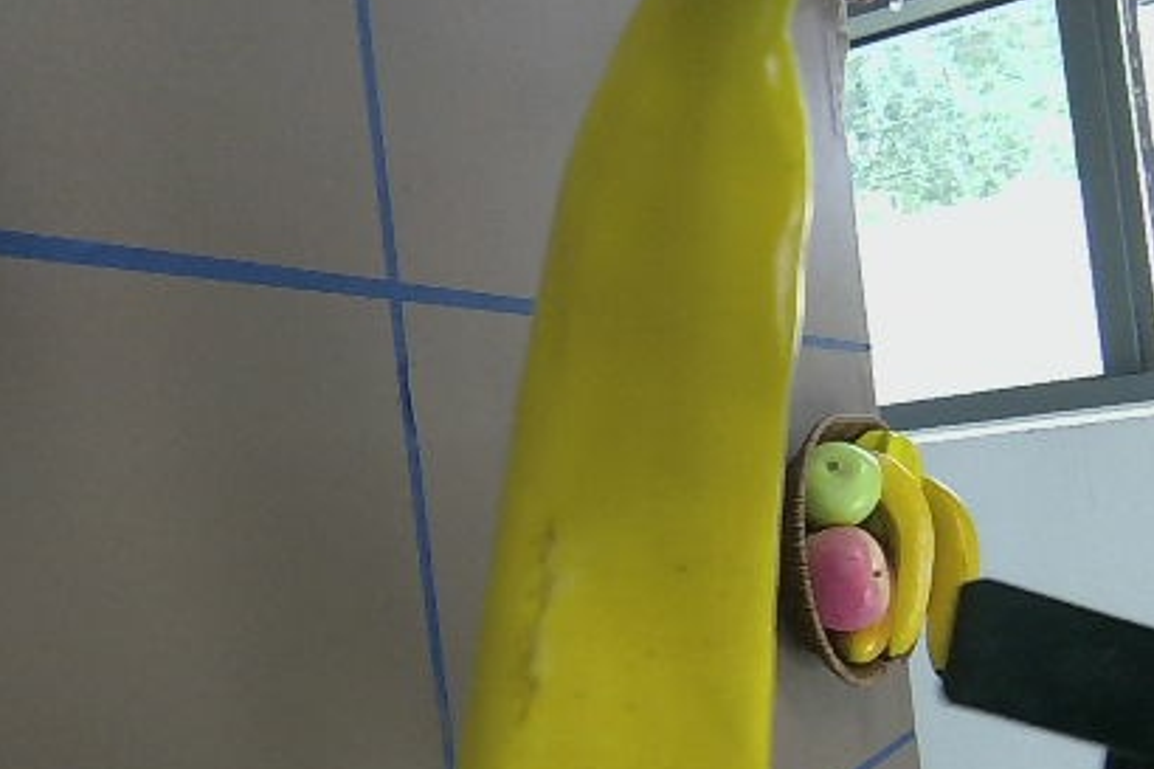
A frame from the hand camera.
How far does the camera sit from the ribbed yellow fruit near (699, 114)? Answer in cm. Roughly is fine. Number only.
17
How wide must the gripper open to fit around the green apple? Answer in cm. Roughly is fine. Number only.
6
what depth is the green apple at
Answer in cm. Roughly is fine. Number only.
107
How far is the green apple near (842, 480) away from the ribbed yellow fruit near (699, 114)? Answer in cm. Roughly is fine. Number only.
94
